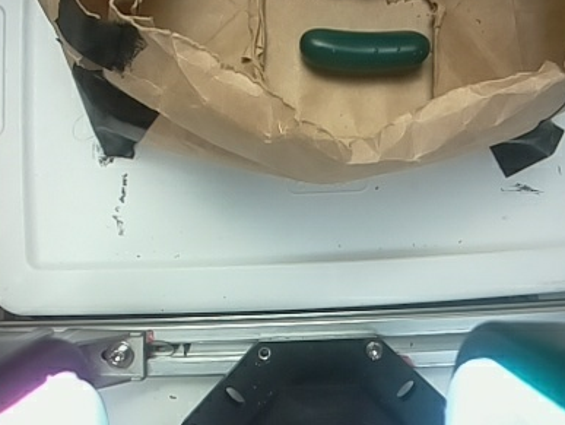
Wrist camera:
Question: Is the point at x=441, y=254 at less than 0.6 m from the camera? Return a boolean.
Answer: True

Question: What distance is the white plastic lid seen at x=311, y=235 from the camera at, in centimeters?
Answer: 31 cm.

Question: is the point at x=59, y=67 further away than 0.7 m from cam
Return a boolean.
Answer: False

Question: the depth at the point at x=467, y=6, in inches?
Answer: 12 in.

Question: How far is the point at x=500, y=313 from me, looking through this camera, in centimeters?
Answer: 31 cm.

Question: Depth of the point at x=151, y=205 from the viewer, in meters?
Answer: 0.30 m.

